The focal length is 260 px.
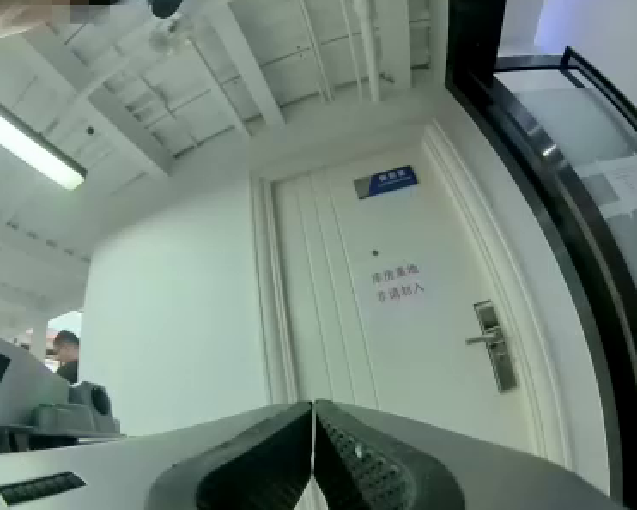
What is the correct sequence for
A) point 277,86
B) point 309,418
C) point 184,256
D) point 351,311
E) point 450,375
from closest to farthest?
1. point 309,418
2. point 450,375
3. point 351,311
4. point 184,256
5. point 277,86

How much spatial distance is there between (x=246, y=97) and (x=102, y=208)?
143.0cm

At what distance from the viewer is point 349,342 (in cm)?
87.8

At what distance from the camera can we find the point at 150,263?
1256 millimetres

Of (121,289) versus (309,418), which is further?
(121,289)

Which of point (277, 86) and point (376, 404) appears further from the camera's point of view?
point (277, 86)

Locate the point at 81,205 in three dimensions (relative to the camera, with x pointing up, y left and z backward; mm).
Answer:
(455, 1957, -1679)

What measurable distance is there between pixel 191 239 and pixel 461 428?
4.577 feet

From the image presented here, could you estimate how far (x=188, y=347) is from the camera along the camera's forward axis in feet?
3.233

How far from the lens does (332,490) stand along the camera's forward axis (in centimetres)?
7.6

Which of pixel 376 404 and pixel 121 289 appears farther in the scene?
pixel 121 289

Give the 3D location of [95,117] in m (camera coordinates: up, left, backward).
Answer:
(0.784, 1.204, -1.065)

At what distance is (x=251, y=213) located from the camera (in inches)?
45.44

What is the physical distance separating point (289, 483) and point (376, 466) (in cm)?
4.0

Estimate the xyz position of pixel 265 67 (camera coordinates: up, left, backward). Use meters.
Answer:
(1.044, 0.281, -1.269)

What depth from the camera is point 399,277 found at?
93.3 centimetres

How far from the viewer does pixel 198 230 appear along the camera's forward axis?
4.100ft

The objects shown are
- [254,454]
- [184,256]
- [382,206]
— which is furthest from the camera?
[184,256]

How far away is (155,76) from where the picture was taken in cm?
113.7

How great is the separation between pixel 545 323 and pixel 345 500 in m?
0.987

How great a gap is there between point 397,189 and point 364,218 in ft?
0.655

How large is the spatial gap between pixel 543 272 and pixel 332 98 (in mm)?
1374

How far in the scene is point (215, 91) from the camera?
4.041 feet
